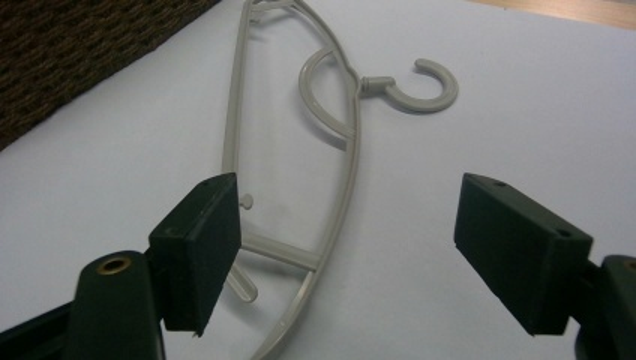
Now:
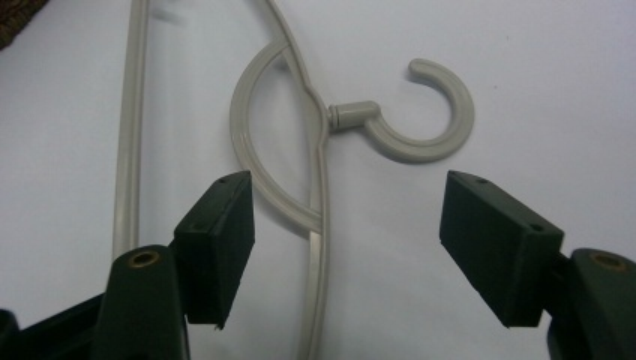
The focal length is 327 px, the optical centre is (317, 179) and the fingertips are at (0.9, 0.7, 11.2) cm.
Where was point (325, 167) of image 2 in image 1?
[359, 110]
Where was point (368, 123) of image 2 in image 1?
[387, 88]
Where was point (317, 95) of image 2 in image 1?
[354, 71]
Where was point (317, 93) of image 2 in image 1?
[354, 70]
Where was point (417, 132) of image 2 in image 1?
[420, 95]
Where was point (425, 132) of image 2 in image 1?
[425, 95]
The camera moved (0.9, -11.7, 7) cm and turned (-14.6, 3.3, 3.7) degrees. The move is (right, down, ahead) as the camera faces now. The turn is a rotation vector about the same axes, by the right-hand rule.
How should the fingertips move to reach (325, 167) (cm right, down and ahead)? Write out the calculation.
Match in image 1: (359, 110)
Lens distortion: small
Corrected for the turn = (359, 110) rotated by (14.6, -3.3, -3.7) degrees = (335, 14)
Disparity in y = 14 - 167 = -153 px
Pixels from centre = 14 - 179 = -165 px
Depth = (focal length * move down - pixels from centre * move ahead) / disparity = (327 * (-11.7) - (-165) * 7) / (-153) = (-3825.9 - (-1155)) / (-153) = -2670.9 / (-153) = 17.5 cm
Right of the camera = (x - centre x) * depth / focal length = (325 - 317) * 17.5 / 327 = 0.4 cm
Down from the camera = (y - centre y) * depth / focal length = (167 - 179) * 17.5 / 327 = -0.6 cm
From the fingertips = (right, down, depth) - fingertips = (0.4, -0.6, 17.5) - (0.9, 0.7, 11.2) = (-0.5, -1.3, 6.3) cm
Is that point where the fingertips would close? no
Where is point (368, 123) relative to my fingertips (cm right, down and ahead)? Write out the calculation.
Match in image 1: (387, 88)
Lens distortion: small
Corrected for the turn = (387, 88) rotated by (14.6, -3.3, -3.7) degrees = (365, -14)
Disparity in y = -14 - 123 = -137 px
Pixels from centre = -14 - 179 = -193 px
Depth = (focal length * move down - pixels from centre * move ahead) / disparity = (327 * (-11.7) - (-193) * 7) / (-137) = (-3825.9 - (-1351)) / (-137) = -2474.9 / (-137) = 18.1 cm
Right of the camera = (x - centre x) * depth / focal length = (368 - 317) * 18.1 / 327 = 2.8 cm
Down from the camera = (y - centre y) * depth / focal length = (123 - 179) * 18.1 / 327 = -3.1 cm
From the fingertips = (right, down, depth) - fingertips = (2.8, -3.1, 18.1) - (0.9, 0.7, 11.2) = (1.9, -3.8, 6.9) cm
Is that point where the fingertips would close? no
